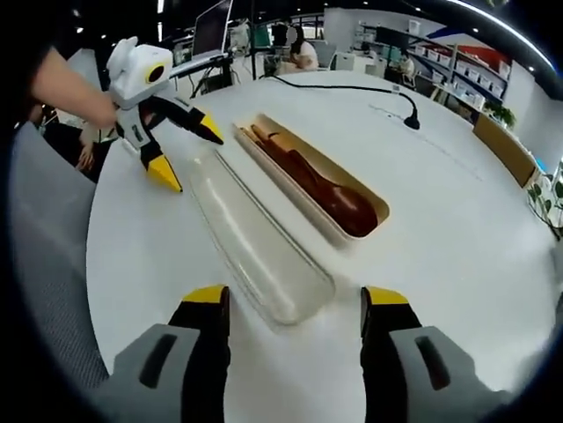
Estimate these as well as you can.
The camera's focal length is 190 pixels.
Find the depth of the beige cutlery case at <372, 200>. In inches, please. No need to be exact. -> 6 in
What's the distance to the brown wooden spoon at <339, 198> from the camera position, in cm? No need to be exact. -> 15 cm
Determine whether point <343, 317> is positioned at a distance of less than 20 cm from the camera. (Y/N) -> Y
